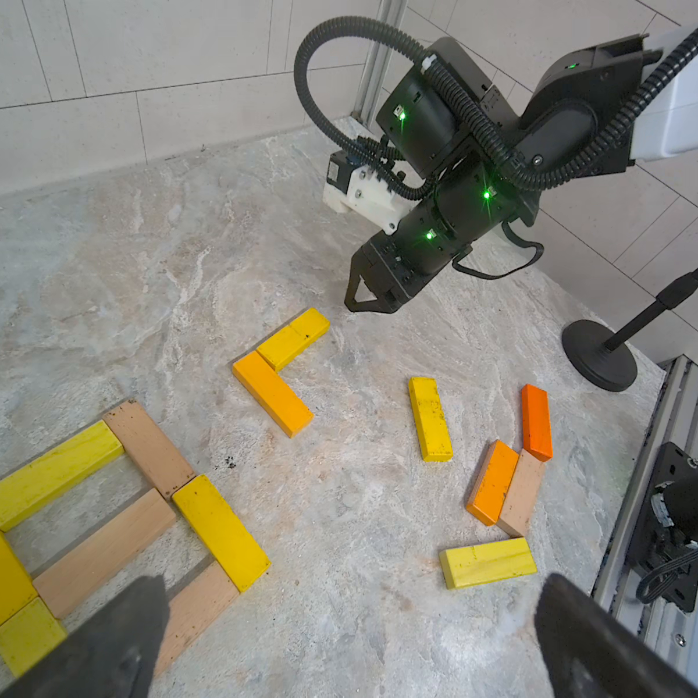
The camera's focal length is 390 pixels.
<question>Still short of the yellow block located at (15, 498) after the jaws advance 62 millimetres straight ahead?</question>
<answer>yes</answer>
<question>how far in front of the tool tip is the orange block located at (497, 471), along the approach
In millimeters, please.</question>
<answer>approximately 253 millimetres</answer>
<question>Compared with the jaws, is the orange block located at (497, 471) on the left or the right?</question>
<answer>right</answer>
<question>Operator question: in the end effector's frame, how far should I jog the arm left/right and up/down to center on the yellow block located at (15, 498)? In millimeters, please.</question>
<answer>left by 240 millimetres, then down by 117 millimetres</answer>
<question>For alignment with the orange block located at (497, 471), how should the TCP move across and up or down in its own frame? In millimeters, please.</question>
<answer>right by 152 millimetres, then down by 189 millimetres</answer>
